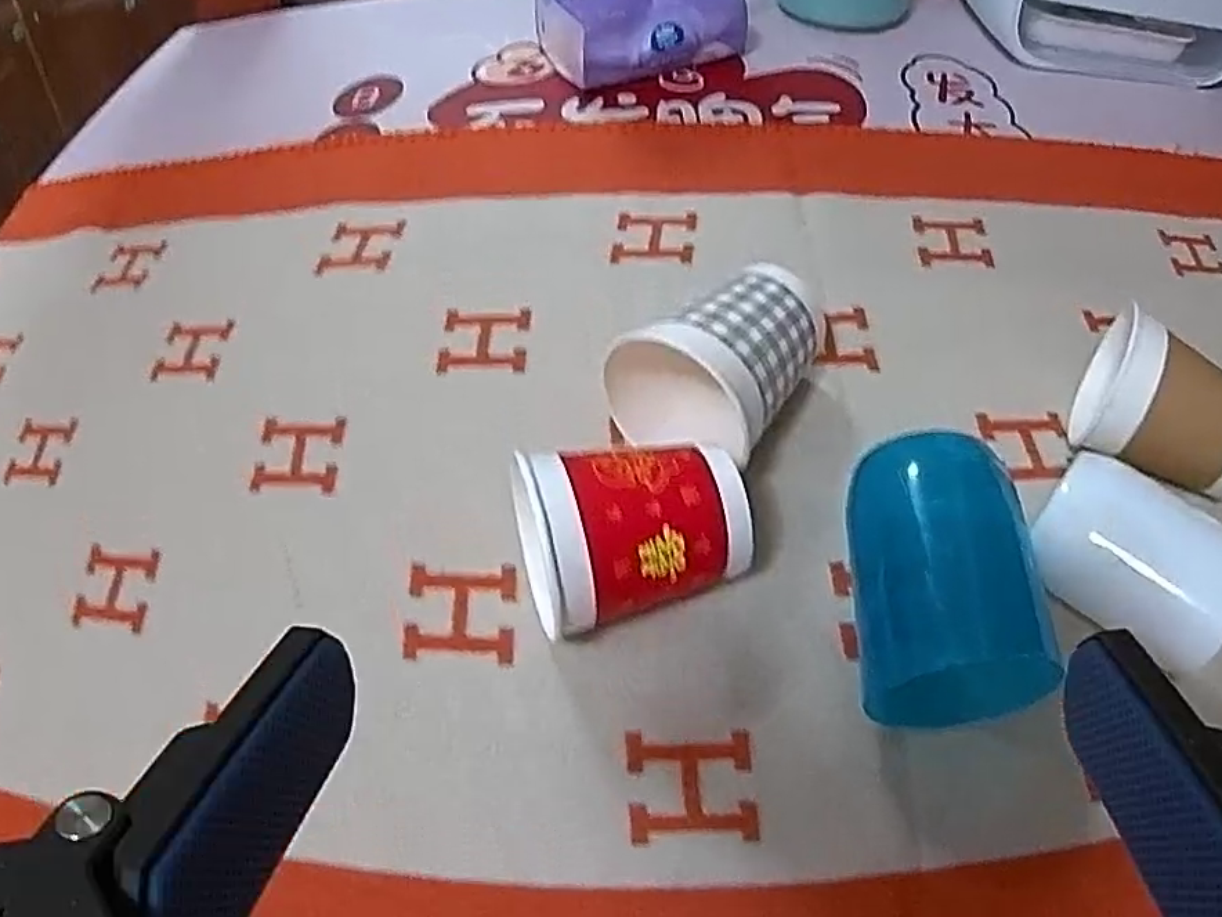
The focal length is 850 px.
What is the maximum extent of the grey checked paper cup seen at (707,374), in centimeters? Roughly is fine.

Approx. 10 cm.

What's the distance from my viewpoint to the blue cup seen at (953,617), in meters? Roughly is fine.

Approx. 0.27 m.

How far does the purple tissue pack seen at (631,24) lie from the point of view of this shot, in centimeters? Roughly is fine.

Approx. 57 cm.

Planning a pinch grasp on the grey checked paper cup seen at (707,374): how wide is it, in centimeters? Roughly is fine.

Approx. 6 cm.

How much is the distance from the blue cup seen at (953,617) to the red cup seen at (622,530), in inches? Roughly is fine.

Approx. 5 in.

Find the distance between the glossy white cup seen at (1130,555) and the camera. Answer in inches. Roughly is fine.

Approx. 12 in.

